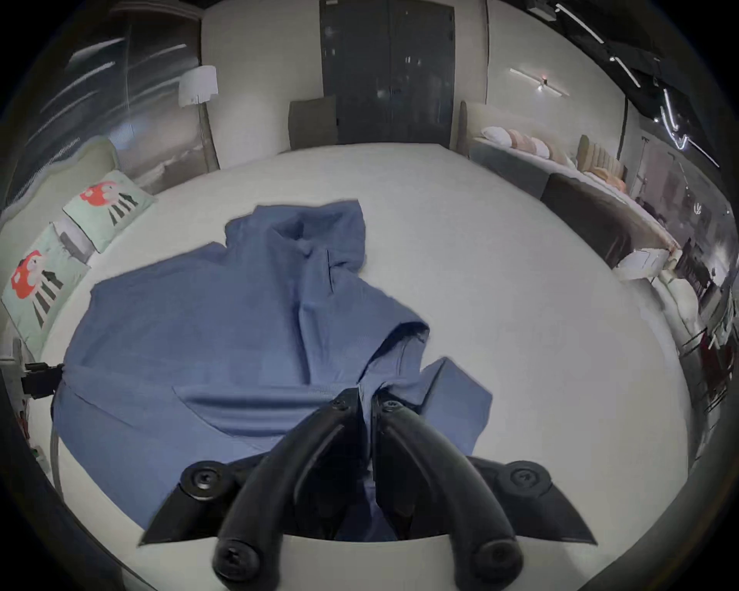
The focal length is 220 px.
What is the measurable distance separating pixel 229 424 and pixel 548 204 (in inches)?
69.78

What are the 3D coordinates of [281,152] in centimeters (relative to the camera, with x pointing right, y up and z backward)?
(-97.7, 159.9, -195.9)

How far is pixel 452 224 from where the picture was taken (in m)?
0.290

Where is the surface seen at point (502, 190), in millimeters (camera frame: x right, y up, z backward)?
(330, 263, -434)

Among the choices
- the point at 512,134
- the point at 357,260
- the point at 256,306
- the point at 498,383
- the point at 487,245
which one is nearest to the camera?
the point at 498,383

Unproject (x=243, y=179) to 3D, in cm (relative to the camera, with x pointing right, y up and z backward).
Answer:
(-39.6, 36.9, -55.3)

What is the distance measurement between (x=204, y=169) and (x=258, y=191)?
2.170 m

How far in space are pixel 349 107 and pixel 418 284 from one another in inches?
99.79

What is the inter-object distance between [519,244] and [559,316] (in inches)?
5.07

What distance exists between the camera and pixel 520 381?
0.434 ft

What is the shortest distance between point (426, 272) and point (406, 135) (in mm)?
2624

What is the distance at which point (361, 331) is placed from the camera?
6.05 inches

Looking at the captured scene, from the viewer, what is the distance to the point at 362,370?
13.4cm

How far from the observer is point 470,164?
0.614 m

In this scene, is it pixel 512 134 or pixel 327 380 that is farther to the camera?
pixel 512 134

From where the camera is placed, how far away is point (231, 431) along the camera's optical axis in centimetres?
10.9

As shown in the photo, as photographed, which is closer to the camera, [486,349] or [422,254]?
[486,349]

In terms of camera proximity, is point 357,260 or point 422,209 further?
point 422,209

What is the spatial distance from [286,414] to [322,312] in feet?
0.268

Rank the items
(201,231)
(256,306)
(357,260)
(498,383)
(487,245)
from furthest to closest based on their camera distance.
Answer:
(201,231), (487,245), (357,260), (256,306), (498,383)

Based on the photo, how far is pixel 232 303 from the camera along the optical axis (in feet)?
0.570

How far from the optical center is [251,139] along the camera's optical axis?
1764 mm

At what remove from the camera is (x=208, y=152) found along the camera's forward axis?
1609 millimetres
